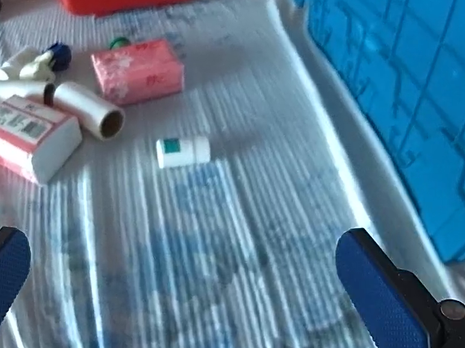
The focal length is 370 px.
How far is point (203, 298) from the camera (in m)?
0.320
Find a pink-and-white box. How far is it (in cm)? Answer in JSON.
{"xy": [25, 136], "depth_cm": 40.9}
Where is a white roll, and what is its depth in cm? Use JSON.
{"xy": [92, 110], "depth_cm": 45.8}
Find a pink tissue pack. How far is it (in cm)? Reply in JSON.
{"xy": [138, 70], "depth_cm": 50.6}
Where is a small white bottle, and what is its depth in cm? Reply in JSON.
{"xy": [183, 152], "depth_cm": 42.2}
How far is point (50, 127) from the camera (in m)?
0.419
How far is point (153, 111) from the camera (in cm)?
51.7
